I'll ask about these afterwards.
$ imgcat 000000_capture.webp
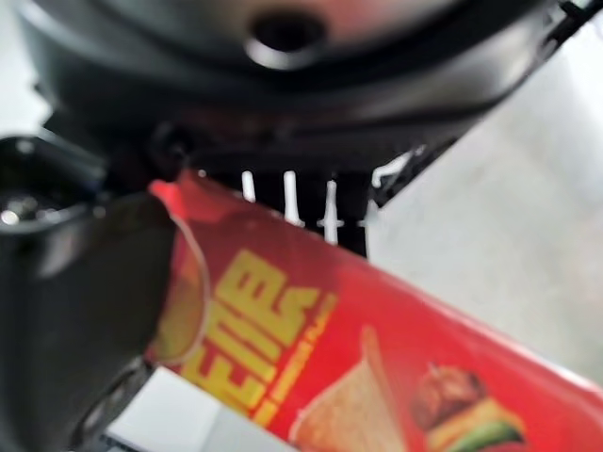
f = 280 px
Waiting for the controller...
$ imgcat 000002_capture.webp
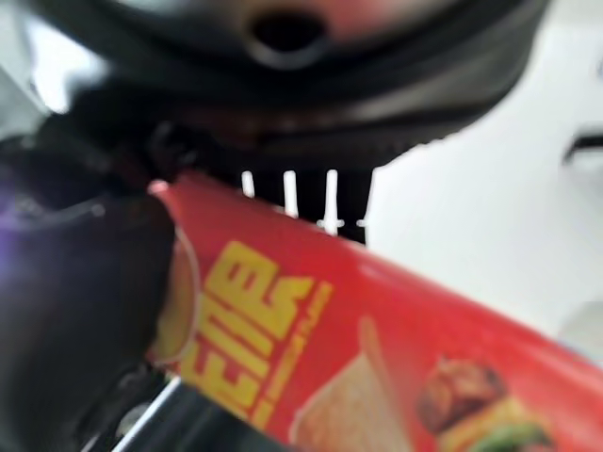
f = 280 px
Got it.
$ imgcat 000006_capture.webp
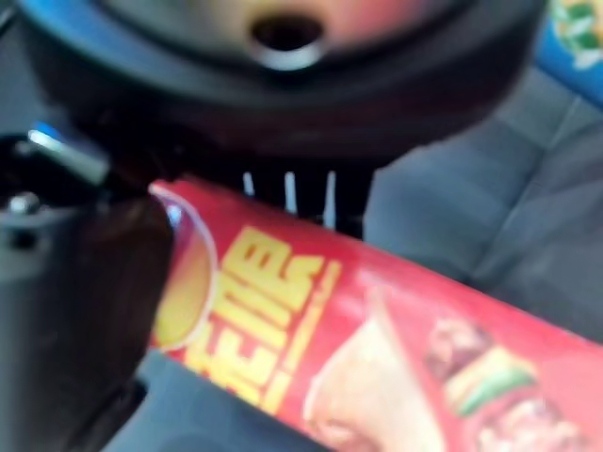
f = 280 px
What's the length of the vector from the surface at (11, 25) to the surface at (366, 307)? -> About 0.370 metres
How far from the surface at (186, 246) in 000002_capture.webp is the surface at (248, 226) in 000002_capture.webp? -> About 0.018 metres
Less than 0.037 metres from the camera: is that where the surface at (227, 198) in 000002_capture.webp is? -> No
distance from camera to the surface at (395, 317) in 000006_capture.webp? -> About 0.078 metres
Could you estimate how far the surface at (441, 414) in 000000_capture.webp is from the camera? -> About 0.075 metres
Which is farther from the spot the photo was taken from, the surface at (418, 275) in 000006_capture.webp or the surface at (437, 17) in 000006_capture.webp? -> The surface at (418, 275) in 000006_capture.webp
